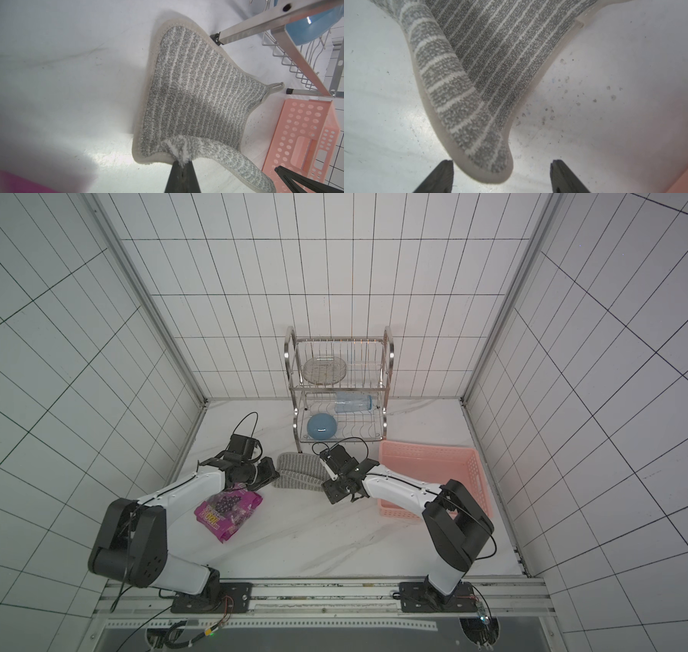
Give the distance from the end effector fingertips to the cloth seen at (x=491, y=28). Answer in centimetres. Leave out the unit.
11.9
